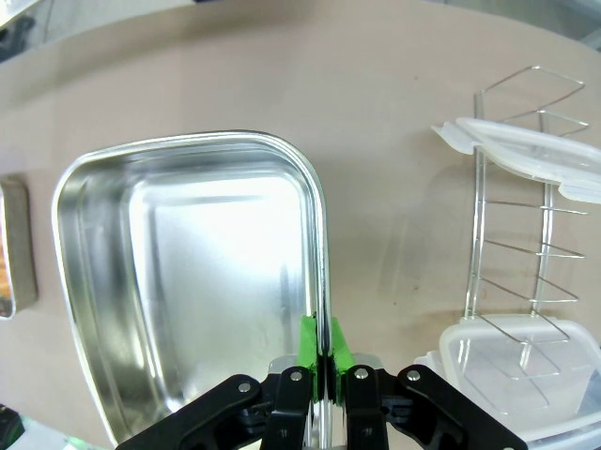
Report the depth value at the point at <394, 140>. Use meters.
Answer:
0.307 m
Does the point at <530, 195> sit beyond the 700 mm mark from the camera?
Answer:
no
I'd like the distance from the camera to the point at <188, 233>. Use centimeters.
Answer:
28.7 cm
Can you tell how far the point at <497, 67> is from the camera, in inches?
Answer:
11.4 in
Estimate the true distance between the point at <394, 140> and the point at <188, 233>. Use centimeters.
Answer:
20.9 cm
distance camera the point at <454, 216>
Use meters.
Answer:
0.311 m
